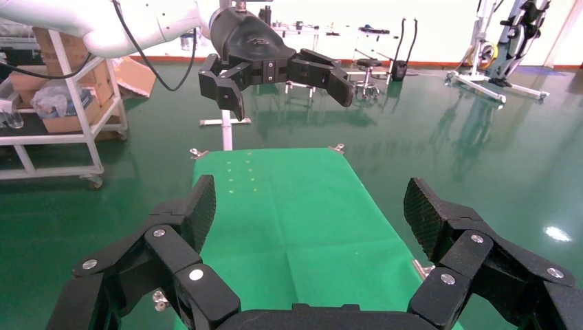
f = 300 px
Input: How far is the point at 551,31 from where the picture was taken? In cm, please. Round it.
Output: Somewhere near 441 centimeters.
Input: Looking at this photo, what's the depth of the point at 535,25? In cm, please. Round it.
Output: Close to 348 centimeters.
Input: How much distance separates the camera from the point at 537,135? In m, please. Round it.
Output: The depth is 3.01 meters.
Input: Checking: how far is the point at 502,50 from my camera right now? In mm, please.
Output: I'd estimate 3845 millimeters.
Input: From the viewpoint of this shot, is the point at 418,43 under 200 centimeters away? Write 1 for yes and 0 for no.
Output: 0
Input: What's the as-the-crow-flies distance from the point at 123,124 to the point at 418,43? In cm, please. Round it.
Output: It's about 388 centimeters.
